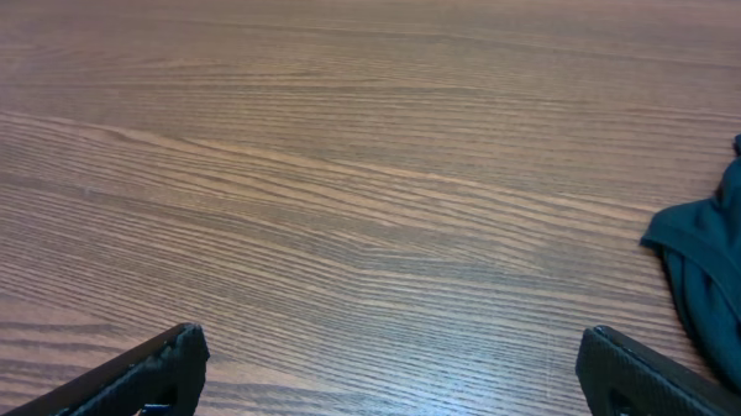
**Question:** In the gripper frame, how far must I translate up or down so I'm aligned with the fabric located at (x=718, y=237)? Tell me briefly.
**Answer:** It's 5.3 centimetres down.

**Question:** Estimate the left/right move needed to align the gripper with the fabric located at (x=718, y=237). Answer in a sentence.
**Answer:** Centering the tool tip on the fabric located at (x=718, y=237) calls for a sideways translation of 20.3 centimetres right.

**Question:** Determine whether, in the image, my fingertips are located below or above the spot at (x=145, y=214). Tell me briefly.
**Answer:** The fingertips appear below the spot at (x=145, y=214) in the image.

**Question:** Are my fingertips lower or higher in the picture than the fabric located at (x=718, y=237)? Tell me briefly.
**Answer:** In the picture, the fingertips appear lower than the fabric located at (x=718, y=237).

